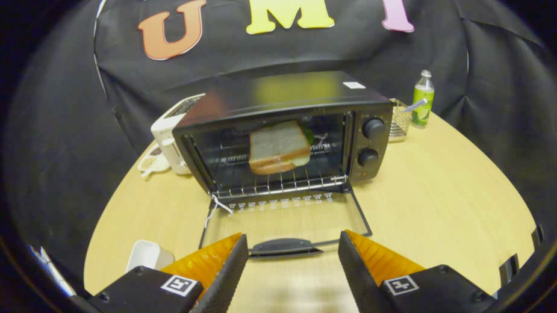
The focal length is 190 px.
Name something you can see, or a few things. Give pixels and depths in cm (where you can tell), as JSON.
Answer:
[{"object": "white appliance", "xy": [169, 136]}, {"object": "toaster oven", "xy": [290, 133]}, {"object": "wire rack", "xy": [280, 183]}, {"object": "door handle", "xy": [284, 247], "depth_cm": 25.2}]

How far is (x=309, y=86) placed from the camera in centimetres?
30.9

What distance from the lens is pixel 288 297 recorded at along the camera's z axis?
0.187 metres

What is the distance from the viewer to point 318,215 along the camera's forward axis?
0.303 meters

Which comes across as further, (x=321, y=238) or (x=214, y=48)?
(x=214, y=48)

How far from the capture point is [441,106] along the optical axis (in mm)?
687

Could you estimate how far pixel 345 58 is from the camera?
0.611 metres

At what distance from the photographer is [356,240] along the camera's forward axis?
0.120 metres

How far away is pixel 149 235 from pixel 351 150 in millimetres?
422

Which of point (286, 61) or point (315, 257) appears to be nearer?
point (315, 257)

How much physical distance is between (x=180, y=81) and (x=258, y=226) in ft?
2.200

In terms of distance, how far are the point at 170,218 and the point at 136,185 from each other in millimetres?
219

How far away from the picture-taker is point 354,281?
87 millimetres

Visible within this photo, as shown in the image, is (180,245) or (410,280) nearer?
(410,280)

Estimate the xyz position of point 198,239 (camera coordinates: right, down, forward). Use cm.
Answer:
(-14.3, 16.3, 28.7)

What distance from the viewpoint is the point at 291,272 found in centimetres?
22.4

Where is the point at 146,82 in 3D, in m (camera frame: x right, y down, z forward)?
(-0.558, -0.353, 0.599)

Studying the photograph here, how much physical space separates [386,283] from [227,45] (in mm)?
783
